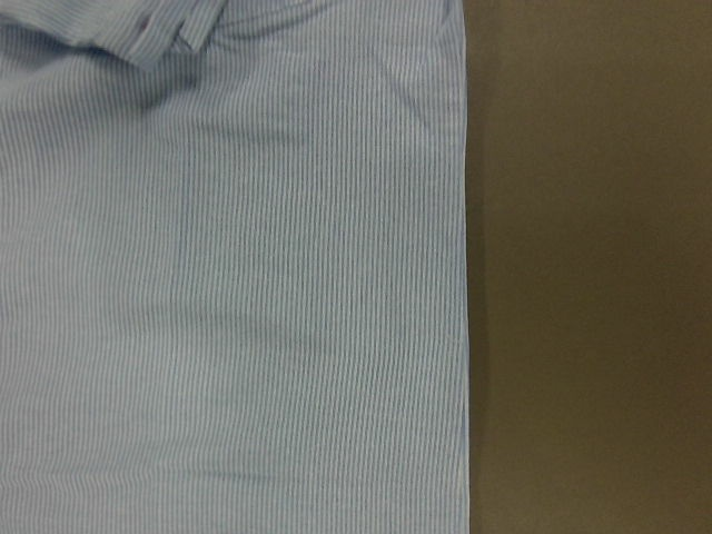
3D distance between point (673, 35) and point (245, 288): 26.0 cm
viewer distance to point (393, 75): 26.8 cm
point (475, 297) depth estimate: 26.8 cm
distance camera to point (245, 288): 26.8 cm
